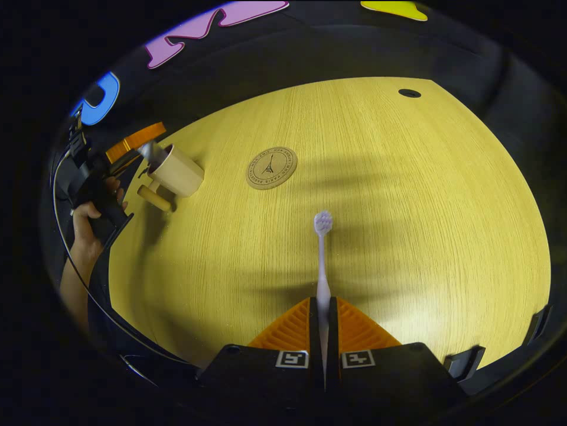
the spot at pixel (x=196, y=151) z distance from camera: 17 inches
Euclidean the spot at pixel (x=220, y=251)–the spot at pixel (x=350, y=311): 8 inches
the spot at pixel (x=268, y=171) vs the spot at pixel (x=350, y=311) closest: the spot at pixel (x=350, y=311)
